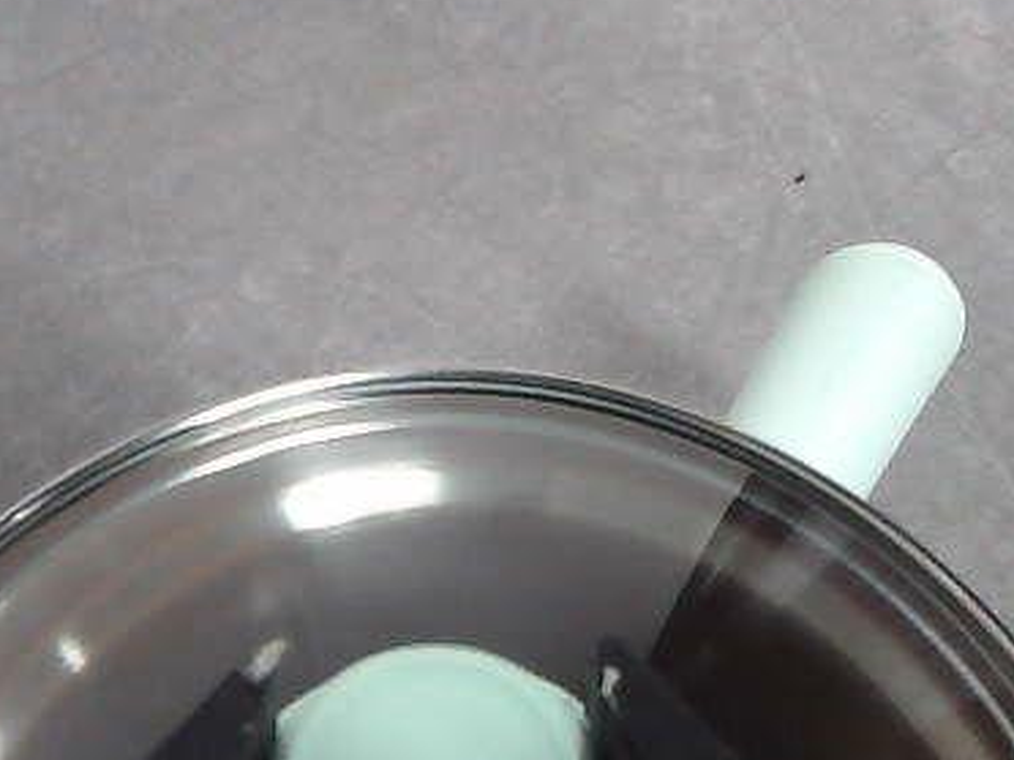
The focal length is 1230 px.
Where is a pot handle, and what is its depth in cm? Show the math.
Pixel: (851, 360)
Opposite edges: (785, 315), (929, 398)
Span in pixels = √((929 - 785)² + (398 - 315)²) = 166 px
Actual span ≈ 3.2 cm
Depth = focal length · actual span / span in pixels = 1230 · 3.2 / 166 = 23.7 cm
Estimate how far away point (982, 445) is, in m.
0.359
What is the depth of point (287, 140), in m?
0.434
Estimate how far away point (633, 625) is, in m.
0.177
